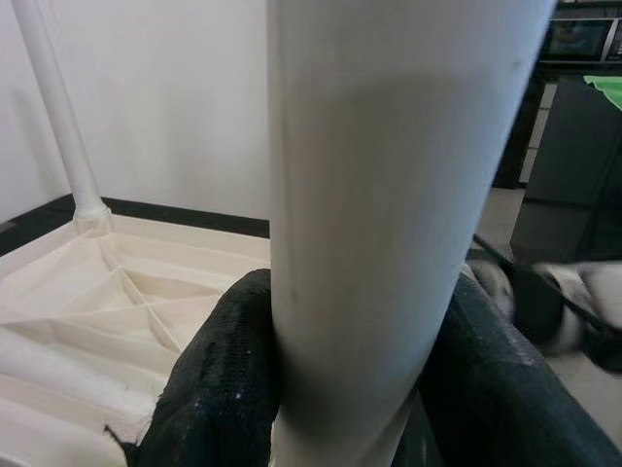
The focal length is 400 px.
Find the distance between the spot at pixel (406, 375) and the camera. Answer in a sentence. The camera is 66 mm from the spot at pixel (406, 375).
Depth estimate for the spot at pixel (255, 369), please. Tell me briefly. Depth: 61 mm.
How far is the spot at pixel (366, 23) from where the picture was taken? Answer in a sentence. It's roughly 46 mm from the lens.
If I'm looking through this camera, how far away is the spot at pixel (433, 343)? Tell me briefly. Estimated at 68 mm.
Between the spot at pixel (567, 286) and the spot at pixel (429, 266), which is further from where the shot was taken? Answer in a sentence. The spot at pixel (567, 286) is the more distant one.
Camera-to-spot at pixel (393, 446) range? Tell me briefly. About 83 mm.
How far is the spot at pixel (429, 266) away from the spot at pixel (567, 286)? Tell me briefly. Straight line: 282 mm.
